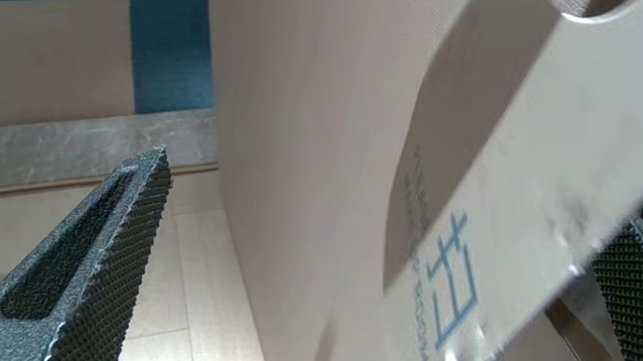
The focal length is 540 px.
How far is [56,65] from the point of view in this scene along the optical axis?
166.2 cm

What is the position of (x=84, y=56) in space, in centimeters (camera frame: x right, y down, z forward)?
(-75.1, -39.3, 171.1)

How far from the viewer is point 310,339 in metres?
0.61

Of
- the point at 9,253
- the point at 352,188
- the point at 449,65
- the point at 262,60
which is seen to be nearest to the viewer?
the point at 449,65

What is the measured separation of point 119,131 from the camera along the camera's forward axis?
1.46 m

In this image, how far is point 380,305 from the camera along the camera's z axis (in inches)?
14.66

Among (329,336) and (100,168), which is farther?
(100,168)

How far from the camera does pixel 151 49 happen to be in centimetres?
176.9

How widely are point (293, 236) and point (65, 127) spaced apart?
1091 mm

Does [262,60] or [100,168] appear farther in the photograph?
[100,168]

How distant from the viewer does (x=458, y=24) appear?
0.752 ft

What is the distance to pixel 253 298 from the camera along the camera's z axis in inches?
40.99

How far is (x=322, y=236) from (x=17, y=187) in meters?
1.09

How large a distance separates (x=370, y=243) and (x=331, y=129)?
9.6cm

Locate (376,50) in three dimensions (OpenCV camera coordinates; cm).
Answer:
(3.2, -7.5, 31.2)

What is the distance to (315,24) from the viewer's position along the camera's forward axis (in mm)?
412

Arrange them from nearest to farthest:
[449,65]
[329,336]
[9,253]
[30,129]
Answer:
[449,65]
[329,336]
[9,253]
[30,129]

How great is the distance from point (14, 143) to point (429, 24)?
4.638ft

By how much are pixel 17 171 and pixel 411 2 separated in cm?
132.5

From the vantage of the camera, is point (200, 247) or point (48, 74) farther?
point (48, 74)

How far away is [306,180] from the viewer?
508mm

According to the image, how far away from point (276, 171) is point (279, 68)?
0.13 meters

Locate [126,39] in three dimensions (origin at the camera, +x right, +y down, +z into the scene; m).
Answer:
(-0.649, -0.468, 1.802)
